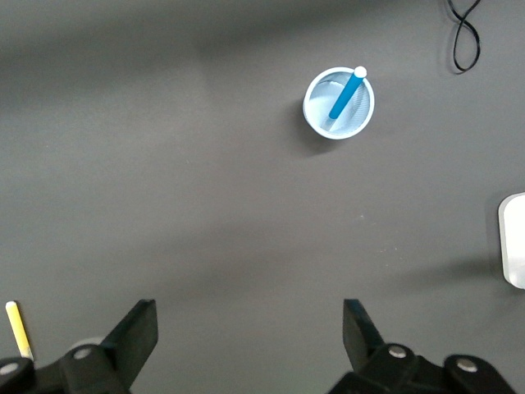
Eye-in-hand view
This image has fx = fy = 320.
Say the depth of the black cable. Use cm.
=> 47.0 centimeters.
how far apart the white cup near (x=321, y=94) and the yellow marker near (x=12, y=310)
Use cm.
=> 68.4 centimeters.
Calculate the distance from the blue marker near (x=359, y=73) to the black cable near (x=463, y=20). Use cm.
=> 23.2 centimeters.
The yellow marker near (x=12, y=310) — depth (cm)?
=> 59.5 centimeters.
